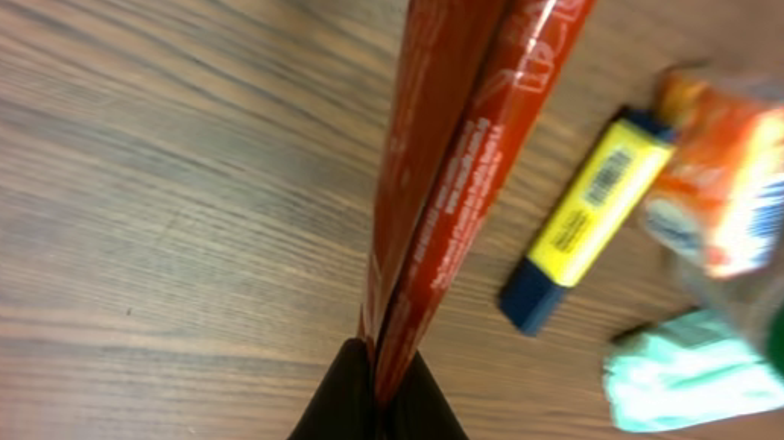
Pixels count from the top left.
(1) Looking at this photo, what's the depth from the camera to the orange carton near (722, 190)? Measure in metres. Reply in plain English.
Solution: The depth of the orange carton near (722, 190) is 0.184 m.
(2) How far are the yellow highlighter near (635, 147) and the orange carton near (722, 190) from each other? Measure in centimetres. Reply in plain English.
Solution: The yellow highlighter near (635, 147) and the orange carton near (722, 190) sit about 3.4 cm from each other.
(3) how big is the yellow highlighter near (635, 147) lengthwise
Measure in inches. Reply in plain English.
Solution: The span of the yellow highlighter near (635, 147) along its longest direction is 4.4 in.
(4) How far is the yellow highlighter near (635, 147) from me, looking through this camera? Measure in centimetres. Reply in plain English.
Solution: The distance between the lens and the yellow highlighter near (635, 147) is 20.0 cm.
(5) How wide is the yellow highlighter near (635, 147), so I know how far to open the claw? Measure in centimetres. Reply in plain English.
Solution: A grasp on the yellow highlighter near (635, 147) requires a jaw opening of about 2.5 cm.
